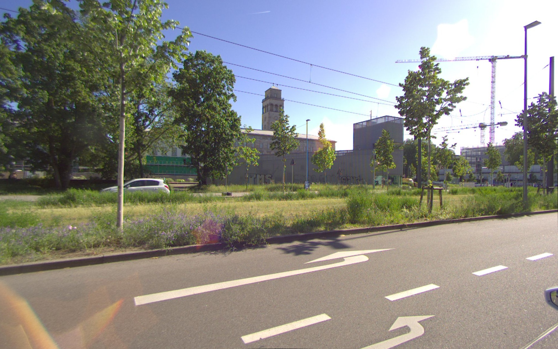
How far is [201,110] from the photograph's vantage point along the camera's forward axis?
29637 millimetres

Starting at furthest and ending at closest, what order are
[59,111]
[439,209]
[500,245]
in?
[59,111] → [439,209] → [500,245]

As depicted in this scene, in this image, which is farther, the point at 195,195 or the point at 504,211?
the point at 195,195

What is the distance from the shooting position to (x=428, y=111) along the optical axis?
10.2 m

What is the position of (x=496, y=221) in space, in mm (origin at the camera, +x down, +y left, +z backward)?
(1427, -7145, -9483)

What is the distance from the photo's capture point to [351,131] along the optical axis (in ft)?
206

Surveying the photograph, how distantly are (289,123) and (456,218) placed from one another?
12510mm

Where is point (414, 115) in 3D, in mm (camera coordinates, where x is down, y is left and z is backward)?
(-2118, -4847, -10389)

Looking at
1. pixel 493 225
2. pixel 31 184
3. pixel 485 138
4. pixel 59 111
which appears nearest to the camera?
pixel 493 225

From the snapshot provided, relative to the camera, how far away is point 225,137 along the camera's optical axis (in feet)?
108

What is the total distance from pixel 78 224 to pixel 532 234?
11.2m

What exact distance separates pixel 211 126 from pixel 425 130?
2961cm

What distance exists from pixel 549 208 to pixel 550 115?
565 centimetres

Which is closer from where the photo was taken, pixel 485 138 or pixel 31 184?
pixel 31 184

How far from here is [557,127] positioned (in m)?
16.4

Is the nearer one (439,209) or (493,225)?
(493,225)

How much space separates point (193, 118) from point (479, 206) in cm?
3017

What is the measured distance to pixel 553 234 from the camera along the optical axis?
7.40 meters

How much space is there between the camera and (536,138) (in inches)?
661

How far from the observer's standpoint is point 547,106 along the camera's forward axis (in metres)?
16.6

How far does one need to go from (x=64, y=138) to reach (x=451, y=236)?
32495 mm

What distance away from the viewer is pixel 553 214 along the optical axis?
11669 mm

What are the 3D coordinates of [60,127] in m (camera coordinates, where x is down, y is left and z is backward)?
(-4.74, 22.01, -28.53)
